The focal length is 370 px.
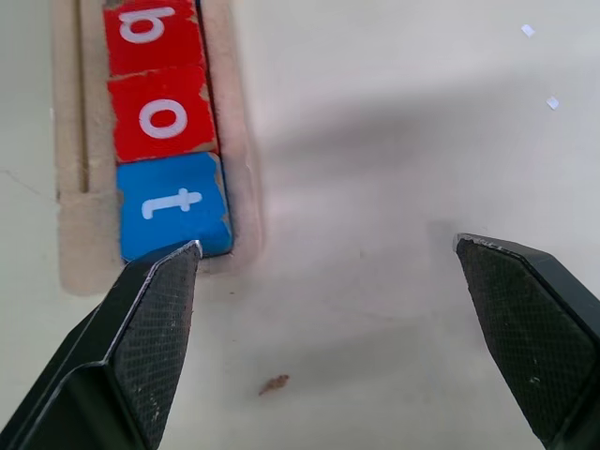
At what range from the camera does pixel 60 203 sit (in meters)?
0.112

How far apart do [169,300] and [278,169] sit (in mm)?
60

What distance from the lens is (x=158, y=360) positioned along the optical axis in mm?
70

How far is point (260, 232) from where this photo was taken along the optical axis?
0.115m

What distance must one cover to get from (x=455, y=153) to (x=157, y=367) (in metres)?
0.111

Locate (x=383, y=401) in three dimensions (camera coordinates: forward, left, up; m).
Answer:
(0.104, -0.025, -0.050)

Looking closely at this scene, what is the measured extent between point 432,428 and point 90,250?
0.358 feet

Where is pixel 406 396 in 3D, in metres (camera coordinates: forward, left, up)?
(0.104, -0.031, -0.048)

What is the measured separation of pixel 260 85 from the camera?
0.129m

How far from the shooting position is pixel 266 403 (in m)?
0.103

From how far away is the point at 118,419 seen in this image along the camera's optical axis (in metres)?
0.060

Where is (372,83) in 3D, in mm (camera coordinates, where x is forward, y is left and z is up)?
(131, -27, 50)

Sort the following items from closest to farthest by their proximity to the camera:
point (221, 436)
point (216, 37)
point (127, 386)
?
point (127, 386), point (221, 436), point (216, 37)

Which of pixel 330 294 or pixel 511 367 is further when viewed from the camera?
pixel 330 294

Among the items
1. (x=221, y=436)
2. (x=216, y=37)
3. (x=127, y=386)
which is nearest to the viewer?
(x=127, y=386)

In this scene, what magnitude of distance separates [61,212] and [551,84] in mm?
174

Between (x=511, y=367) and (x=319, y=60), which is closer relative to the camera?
(x=511, y=367)

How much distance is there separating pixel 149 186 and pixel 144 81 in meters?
0.037

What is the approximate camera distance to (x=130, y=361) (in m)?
0.060

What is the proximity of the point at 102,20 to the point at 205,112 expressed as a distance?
55 mm

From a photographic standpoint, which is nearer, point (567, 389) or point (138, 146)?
point (567, 389)

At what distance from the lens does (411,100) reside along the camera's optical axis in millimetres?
130

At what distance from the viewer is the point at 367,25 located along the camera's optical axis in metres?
0.137
